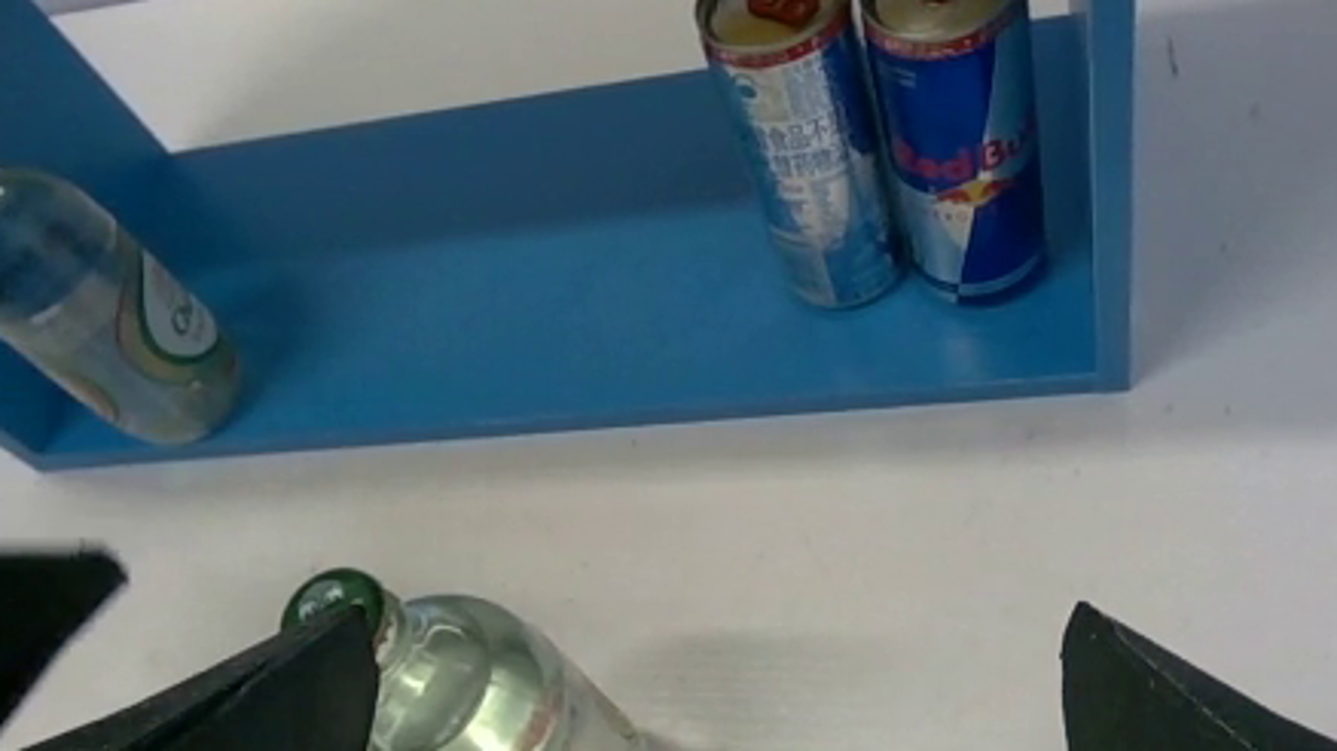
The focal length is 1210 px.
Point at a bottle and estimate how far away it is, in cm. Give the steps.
Position in the image: (41, 257)
Edges: (1, 335), (102, 209)
Apparent size = sqrt((102 - 1)^2 + (335 - 209)^2) = 161 px
True size ≈ 6.3 cm
Depth = focal length * true size / apparent size = 1210 * 6.3 / 161 = 47.3 cm
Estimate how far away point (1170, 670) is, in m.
0.119
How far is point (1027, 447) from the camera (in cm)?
44.8
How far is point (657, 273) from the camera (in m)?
0.526
